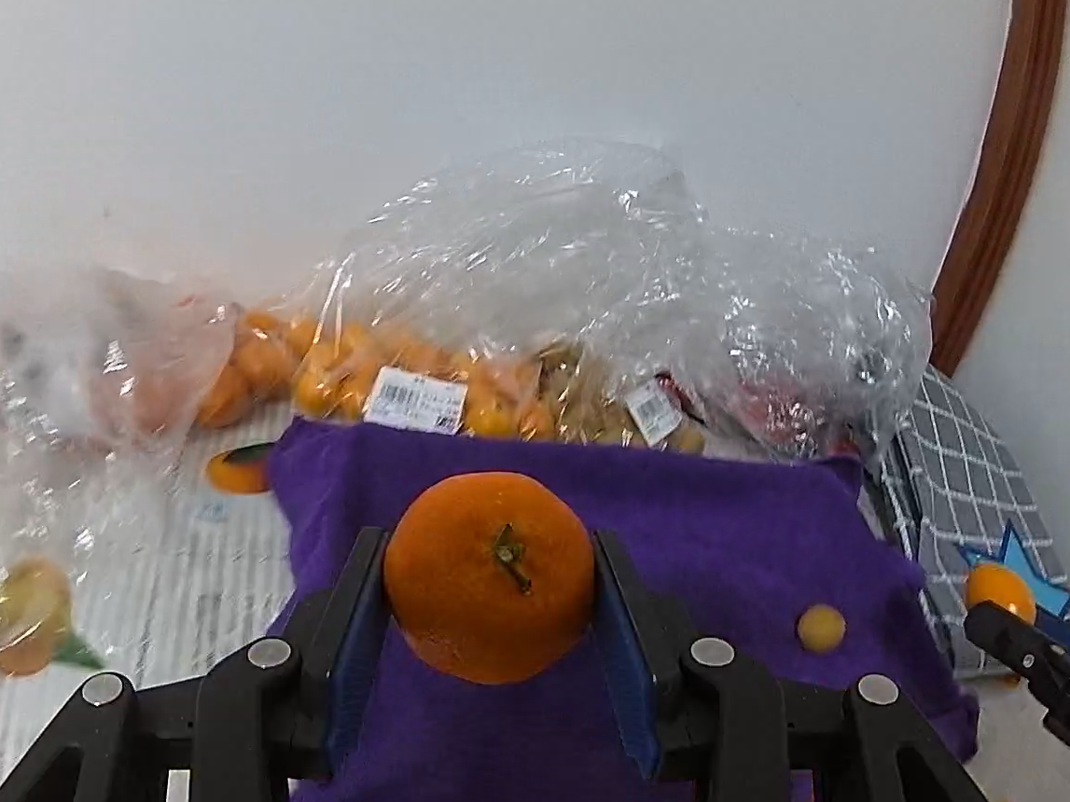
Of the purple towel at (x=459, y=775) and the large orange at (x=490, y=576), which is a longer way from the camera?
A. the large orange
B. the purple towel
B. the purple towel
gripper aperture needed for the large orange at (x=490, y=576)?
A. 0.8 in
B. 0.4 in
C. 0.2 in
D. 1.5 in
D. 1.5 in
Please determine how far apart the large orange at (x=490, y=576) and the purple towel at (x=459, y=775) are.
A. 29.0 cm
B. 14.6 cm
B. 14.6 cm
